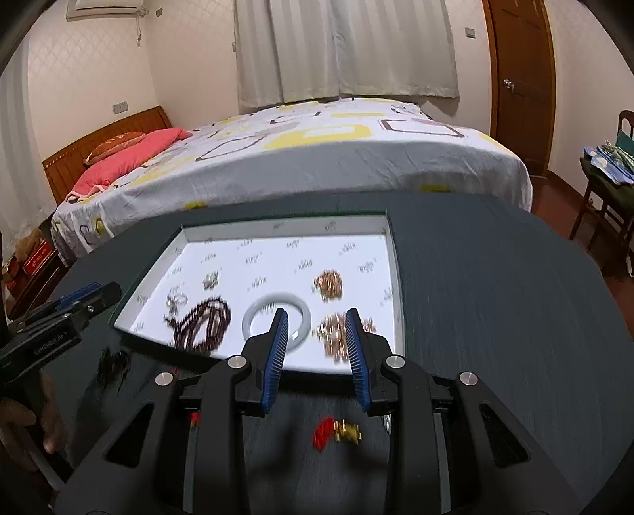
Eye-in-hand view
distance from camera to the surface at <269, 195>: 20.9 in
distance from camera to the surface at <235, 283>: 11.4 in
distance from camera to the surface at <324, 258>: 11.8 in
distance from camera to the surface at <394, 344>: 7.7 in
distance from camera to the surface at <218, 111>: 67.2 in
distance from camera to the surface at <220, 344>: 8.7 in
